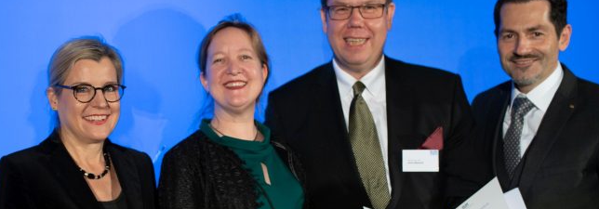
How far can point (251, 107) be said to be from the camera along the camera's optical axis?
8.71ft

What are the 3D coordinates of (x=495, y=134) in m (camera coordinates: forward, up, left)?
(3.23, -0.15, -0.98)

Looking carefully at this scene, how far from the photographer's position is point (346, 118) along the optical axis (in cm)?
291

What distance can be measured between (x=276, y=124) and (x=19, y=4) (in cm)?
139

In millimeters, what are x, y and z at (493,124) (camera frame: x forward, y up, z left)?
(3310, -100, -997)

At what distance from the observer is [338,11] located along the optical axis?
3.00 m

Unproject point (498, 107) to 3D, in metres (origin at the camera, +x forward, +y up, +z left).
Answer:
(3.37, -0.01, -1.04)

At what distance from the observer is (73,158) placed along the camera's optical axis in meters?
2.49

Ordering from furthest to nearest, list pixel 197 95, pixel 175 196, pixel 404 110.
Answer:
pixel 197 95 > pixel 404 110 > pixel 175 196

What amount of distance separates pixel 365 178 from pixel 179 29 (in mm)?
1284

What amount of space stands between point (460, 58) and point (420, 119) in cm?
125

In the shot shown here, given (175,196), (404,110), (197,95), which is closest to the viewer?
(175,196)

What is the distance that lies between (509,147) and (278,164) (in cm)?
123

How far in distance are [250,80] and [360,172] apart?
0.64 meters

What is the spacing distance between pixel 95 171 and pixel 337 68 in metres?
1.18

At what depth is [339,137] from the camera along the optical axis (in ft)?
9.28

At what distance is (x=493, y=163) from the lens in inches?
124

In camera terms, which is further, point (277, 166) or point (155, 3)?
point (155, 3)

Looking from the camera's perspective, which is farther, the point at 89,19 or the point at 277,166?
the point at 89,19

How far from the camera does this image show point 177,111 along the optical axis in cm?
337

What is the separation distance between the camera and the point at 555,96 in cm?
314

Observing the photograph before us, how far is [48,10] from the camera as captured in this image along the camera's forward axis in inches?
124
